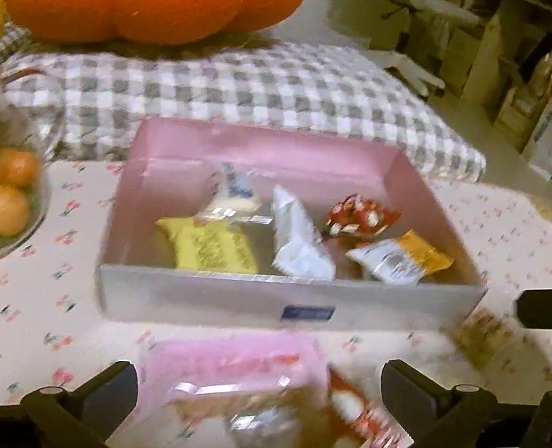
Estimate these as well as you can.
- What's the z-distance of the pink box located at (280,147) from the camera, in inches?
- Roughly 16.0 in from the viewpoint.
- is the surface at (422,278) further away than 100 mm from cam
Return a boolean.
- True
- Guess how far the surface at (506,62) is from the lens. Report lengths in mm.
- Somewhere near 1939 mm.
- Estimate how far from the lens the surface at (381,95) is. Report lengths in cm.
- Around 48.3 cm.
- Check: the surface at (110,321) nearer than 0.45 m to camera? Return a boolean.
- True
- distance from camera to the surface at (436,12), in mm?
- I'd estimate 1583 mm.
